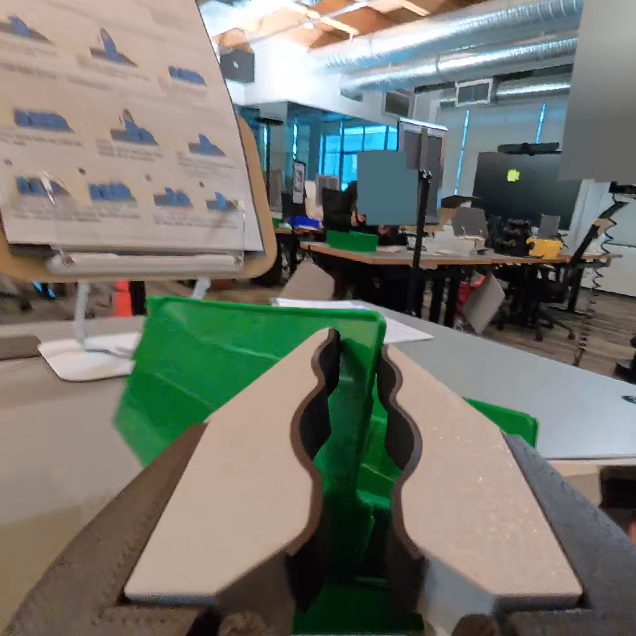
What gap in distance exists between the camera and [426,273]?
3.26 metres

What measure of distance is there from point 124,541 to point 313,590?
31mm

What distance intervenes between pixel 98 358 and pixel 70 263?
157 mm

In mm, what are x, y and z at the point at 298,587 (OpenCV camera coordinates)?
(-3, 42, 66)

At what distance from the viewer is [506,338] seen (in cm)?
384.3

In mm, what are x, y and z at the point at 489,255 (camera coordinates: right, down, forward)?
(1355, -455, 3496)

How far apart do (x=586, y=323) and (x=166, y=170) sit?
499.5 cm

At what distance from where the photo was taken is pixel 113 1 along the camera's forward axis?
0.66m

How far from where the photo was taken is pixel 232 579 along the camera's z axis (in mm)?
62

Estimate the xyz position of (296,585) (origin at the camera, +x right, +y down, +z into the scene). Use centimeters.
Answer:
(-0.3, 4.2, 6.5)

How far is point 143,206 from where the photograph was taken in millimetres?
580

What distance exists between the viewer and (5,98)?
535 mm

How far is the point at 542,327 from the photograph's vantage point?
4.30 meters

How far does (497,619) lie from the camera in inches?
2.15

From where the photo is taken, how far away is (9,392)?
0.52m
